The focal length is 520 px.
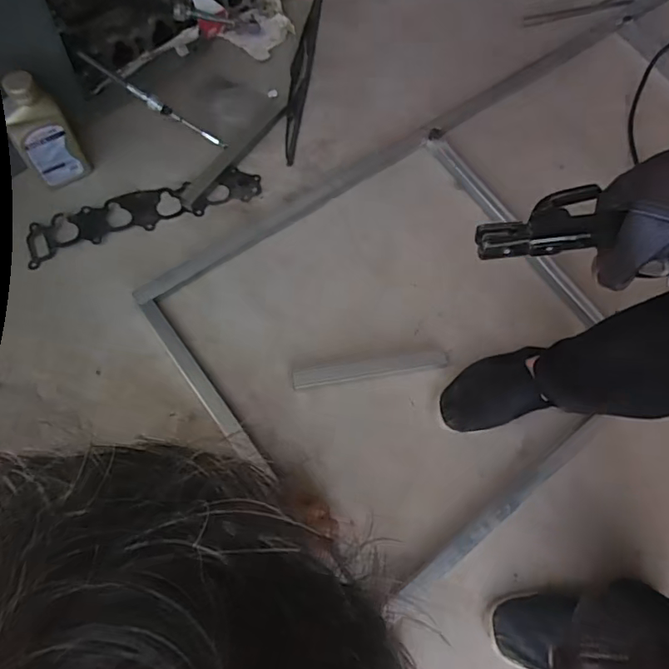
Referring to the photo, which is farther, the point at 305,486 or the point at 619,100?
the point at 619,100

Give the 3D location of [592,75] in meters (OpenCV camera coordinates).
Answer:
(0.527, -0.530, 1.066)

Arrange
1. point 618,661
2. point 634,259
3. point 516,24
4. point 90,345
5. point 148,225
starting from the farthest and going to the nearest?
point 516,24 > point 148,225 > point 90,345 > point 634,259 > point 618,661

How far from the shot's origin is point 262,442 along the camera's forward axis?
0.749 metres

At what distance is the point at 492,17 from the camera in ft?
3.676

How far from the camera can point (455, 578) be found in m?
0.705

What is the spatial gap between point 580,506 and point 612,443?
114mm

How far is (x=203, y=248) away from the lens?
852 millimetres

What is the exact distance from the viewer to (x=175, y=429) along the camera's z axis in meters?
0.770

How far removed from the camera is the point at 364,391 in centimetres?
79.9

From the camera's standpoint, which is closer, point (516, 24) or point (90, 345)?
point (90, 345)

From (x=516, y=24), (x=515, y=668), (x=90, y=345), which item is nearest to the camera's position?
(x=515, y=668)

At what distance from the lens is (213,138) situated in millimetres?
917

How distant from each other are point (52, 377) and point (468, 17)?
107.7cm

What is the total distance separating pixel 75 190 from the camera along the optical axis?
34.05 inches

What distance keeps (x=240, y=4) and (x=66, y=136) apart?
1.494 ft

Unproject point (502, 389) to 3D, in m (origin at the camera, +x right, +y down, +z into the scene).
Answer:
(0.253, 0.082, 0.782)

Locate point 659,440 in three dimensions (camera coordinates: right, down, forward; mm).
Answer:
(527, 172, 845)

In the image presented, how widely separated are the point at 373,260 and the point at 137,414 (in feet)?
1.468

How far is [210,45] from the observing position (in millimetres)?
986

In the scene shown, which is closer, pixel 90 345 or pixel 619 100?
pixel 90 345

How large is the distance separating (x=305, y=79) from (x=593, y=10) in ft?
2.251

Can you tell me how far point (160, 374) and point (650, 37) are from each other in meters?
1.222
